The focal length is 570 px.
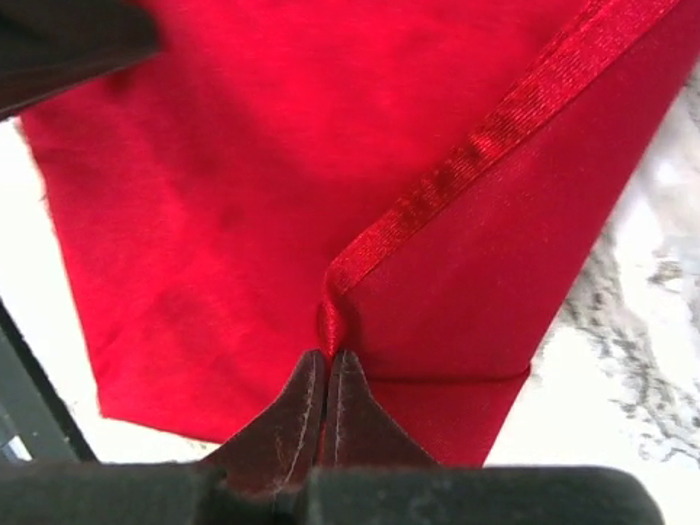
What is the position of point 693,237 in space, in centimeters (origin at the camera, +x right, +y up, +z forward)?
(7.9, 0.6, 12.9)

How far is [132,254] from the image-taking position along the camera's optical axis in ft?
0.668

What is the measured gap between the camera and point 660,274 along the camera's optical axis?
0.442 feet

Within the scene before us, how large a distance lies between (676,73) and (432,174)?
0.055 m

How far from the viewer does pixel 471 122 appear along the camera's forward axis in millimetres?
138

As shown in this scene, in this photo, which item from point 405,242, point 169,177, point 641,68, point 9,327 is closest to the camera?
point 641,68

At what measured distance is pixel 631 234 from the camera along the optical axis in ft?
0.443

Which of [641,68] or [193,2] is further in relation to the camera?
[193,2]

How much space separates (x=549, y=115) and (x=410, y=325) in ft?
0.194

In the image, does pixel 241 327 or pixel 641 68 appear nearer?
pixel 641 68

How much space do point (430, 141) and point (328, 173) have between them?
30 mm

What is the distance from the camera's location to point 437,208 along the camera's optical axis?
138 millimetres

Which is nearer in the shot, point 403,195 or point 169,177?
point 403,195

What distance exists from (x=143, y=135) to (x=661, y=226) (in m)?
0.151

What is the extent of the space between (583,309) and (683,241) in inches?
1.13

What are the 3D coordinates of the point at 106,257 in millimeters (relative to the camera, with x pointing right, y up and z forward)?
(-89, 2, 209)

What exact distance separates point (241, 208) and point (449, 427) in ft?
0.293

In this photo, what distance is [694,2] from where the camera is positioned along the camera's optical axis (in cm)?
11.2

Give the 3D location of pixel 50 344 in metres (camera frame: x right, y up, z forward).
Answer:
(-0.144, -0.039, 0.271)

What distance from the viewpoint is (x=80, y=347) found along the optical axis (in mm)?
260

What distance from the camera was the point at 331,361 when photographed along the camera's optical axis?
138 mm

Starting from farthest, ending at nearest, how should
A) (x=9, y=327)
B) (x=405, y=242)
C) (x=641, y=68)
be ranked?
(x=9, y=327) > (x=405, y=242) > (x=641, y=68)

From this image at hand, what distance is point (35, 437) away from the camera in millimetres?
315
